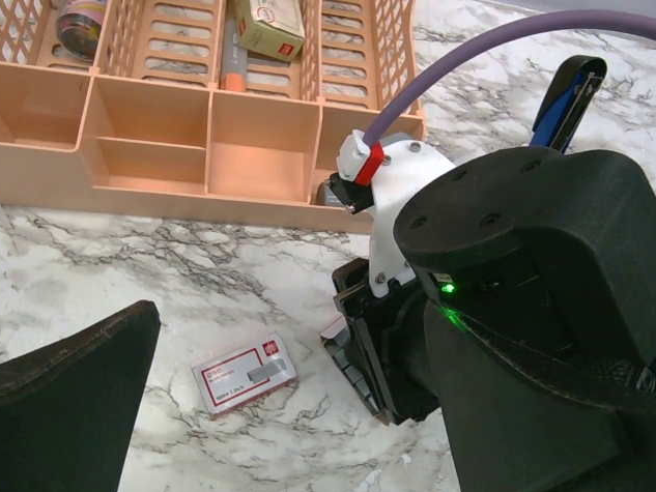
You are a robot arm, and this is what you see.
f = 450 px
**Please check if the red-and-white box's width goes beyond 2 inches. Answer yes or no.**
no

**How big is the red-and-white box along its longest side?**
Best guess, 2.6 inches.

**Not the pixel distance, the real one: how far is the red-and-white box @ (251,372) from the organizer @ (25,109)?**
10.3 inches

